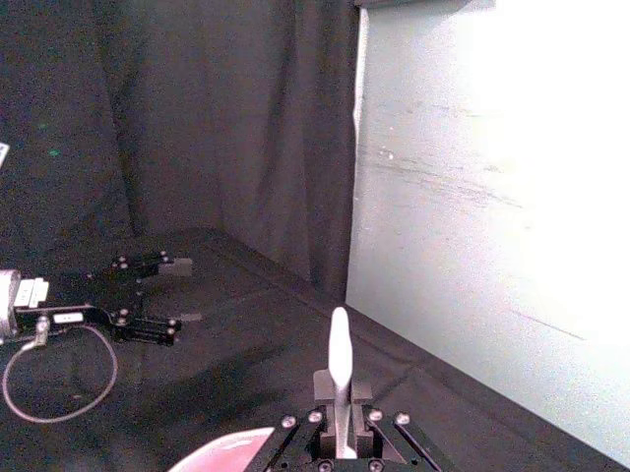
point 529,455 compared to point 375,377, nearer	point 529,455
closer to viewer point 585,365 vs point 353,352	point 353,352
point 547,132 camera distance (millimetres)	615
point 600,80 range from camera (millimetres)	551
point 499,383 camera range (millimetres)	768
